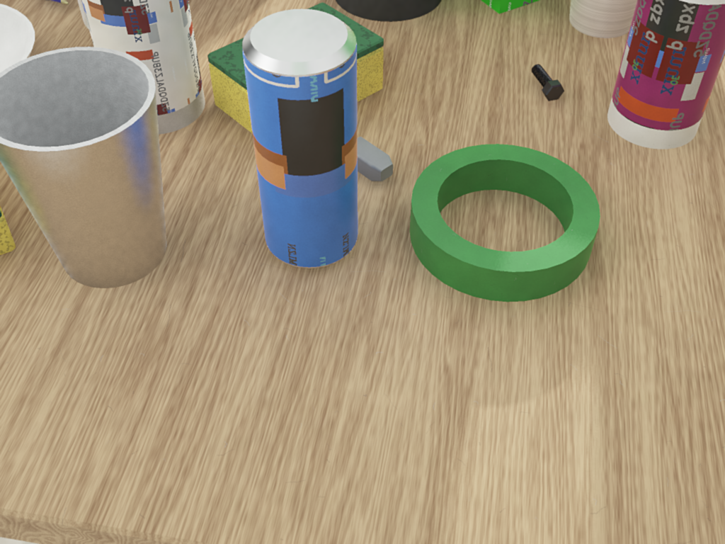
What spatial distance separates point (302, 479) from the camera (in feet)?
1.253

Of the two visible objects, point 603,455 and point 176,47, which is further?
point 176,47

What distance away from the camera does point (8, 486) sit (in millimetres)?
380

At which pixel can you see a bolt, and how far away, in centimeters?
(547, 83), 57.1 centimeters

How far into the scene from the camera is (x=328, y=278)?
0.465 metres

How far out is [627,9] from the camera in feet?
2.010

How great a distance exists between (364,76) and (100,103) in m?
0.187

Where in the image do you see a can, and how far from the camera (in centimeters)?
[304,134], 39.7 centimeters

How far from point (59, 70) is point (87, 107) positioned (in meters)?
0.025

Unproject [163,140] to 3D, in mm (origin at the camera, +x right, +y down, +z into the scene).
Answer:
(-130, -86, 548)

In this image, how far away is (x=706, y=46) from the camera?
48.6cm

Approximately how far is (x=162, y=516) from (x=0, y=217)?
199 millimetres

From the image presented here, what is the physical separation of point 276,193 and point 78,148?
101 millimetres

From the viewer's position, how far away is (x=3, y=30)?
607 mm

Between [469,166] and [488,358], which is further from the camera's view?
[469,166]

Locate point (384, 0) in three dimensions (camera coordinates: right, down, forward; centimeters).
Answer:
(1.7, -20.5, 63.3)

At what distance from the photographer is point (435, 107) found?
22.52 inches

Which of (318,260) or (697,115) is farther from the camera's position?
(697,115)

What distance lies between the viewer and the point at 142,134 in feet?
1.309
